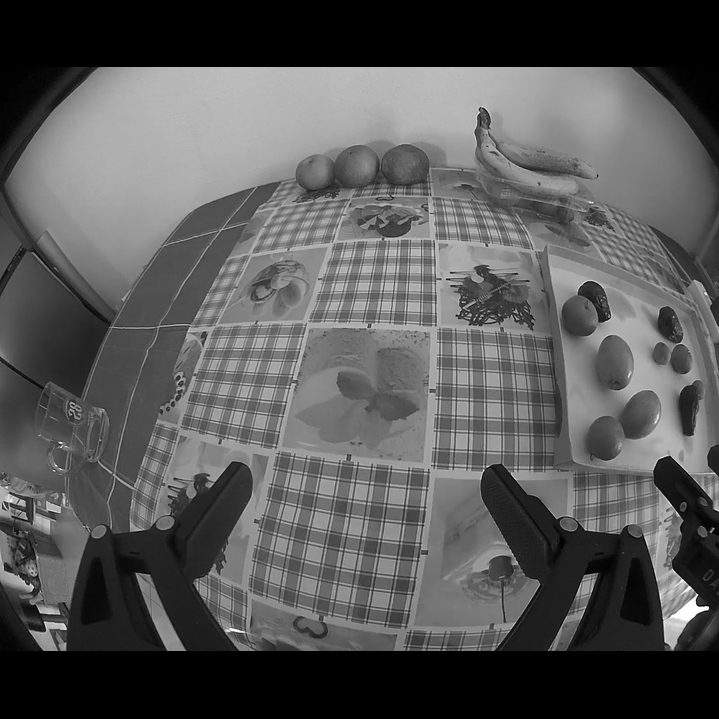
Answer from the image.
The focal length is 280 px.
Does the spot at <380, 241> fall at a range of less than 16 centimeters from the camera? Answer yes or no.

no

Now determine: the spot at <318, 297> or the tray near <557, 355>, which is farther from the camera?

the spot at <318, 297>

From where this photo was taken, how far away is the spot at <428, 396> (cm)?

21.4 centimeters

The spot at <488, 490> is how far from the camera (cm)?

9.4 centimeters

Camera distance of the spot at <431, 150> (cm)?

35.3 centimeters

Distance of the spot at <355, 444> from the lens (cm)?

20.7 centimeters

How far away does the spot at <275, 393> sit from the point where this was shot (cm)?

23.6 centimeters

